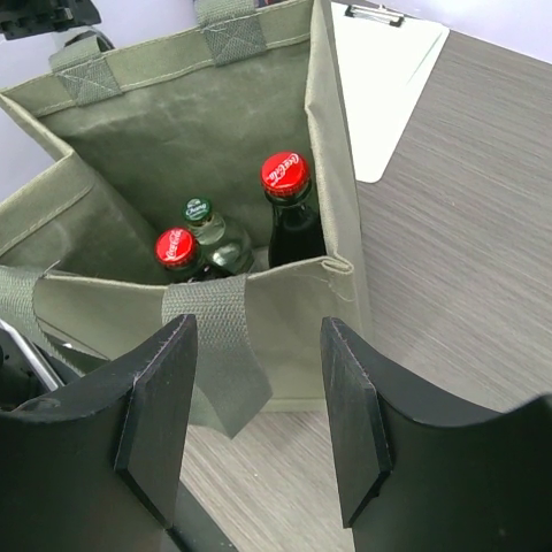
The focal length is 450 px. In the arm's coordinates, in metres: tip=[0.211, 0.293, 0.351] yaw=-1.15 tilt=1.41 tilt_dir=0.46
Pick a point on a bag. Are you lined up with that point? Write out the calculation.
Bag: pixel (184, 138)
Spot straight below the gripper: (339, 467)
Offset right in the picture ≈ -0.094 m
Offset up in the picture ≈ 0.229 m
Picture right, in the arm's axes = (cos(yaw), sin(yaw)) = (cos(-1.15), sin(-1.15)) = (0.408, -0.913)
Picture up, in the arm's axes = (-sin(yaw), cos(yaw)) = (0.913, 0.408)
Move = offset right · picture right + offset up · picture up = -0.094 · (0.408, -0.913) + 0.229 · (0.913, 0.408) = (0.171, 0.179) m
Target = tip + move = (0.211, 0.293) + (0.171, 0.179) = (0.382, 0.472) m
Distance to move = √(0.171² + 0.179²) = 0.248 m
Lined up (within 0.02 m)? 0.248 ≥ 0.02, so no
